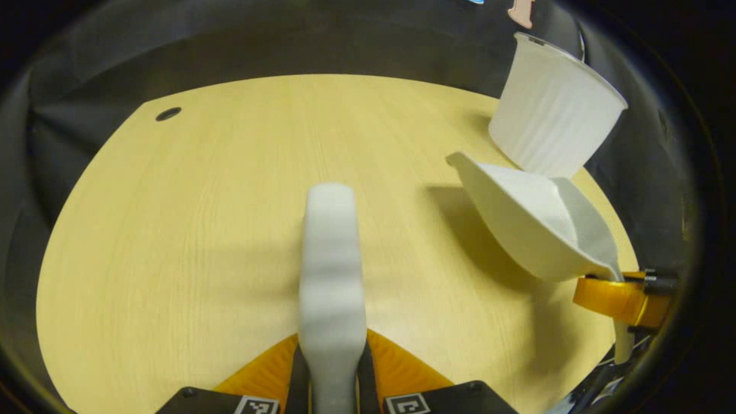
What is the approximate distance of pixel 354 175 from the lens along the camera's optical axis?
287 millimetres

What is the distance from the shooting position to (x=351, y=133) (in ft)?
1.125

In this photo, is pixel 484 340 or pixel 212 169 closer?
pixel 484 340

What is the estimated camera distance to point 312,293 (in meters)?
0.115

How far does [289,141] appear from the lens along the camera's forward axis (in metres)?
0.309

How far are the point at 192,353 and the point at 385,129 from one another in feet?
1.331

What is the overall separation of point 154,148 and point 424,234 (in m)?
0.418

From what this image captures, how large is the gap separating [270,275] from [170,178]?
0.206 m

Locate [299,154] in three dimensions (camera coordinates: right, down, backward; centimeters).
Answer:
(-8.5, -7.8, -29.6)

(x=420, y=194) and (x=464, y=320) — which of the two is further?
(x=420, y=194)

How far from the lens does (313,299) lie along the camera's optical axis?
0.113 meters

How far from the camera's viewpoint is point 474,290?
21.7 centimetres

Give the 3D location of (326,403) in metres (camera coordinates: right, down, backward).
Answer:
(-0.015, 0.108, -0.079)

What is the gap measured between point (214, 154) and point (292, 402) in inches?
12.78

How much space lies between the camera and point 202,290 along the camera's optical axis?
165 mm

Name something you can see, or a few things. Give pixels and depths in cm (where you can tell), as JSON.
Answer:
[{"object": "wooden table", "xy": [186, 237], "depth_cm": 19.3}, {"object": "small broom", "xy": [332, 275], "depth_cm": 12.4}, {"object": "dustpan", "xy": [530, 226]}]

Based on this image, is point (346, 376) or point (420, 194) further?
point (420, 194)

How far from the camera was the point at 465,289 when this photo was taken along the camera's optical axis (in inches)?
8.53
